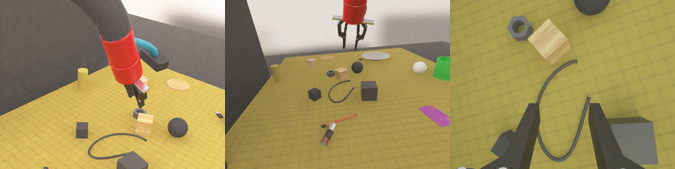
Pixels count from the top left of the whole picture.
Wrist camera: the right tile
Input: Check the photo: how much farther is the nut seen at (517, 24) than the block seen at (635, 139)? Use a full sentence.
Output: The depth offset of the nut seen at (517, 24) relative to the block seen at (635, 139) is 91 millimetres.
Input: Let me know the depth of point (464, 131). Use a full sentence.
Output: The z-distance from the camera to point (464, 131) is 313 millimetres.
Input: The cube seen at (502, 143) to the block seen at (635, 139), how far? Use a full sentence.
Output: In the real scene, the cube seen at (502, 143) and the block seen at (635, 139) are separated by 204 millimetres, point to point.
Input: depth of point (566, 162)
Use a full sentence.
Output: The distance between the lens and point (566, 162) is 271 millimetres.
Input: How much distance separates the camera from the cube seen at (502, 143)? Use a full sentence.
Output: Looking through the camera, the cube seen at (502, 143) is about 260 millimetres away.
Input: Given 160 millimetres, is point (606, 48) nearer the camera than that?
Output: No
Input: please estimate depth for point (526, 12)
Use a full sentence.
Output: The depth of point (526, 12) is 303 millimetres.
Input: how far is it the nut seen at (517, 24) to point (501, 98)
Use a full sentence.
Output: The actual distance between the nut seen at (517, 24) and point (501, 98) is close to 142 millimetres.
